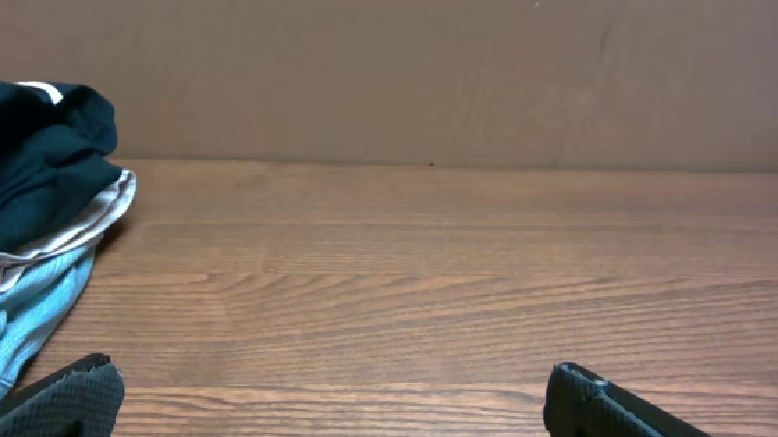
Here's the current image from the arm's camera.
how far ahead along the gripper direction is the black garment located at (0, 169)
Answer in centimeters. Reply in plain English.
In the pointing direction, the distance still to close between the jaws and the black garment located at (0, 169) is 22.3 centimeters.
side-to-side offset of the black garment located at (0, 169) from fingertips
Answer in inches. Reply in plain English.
The side offset from the fingertips to the black garment located at (0, 169) works out to 9.1 inches left.
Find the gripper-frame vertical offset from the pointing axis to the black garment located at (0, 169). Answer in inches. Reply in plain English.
The up/down move of the end effector in its own frame that lines it up with the black garment located at (0, 169) is 1.3 inches down.
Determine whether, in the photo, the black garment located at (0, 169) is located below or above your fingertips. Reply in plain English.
In the photo, the black garment located at (0, 169) is above the fingertips.
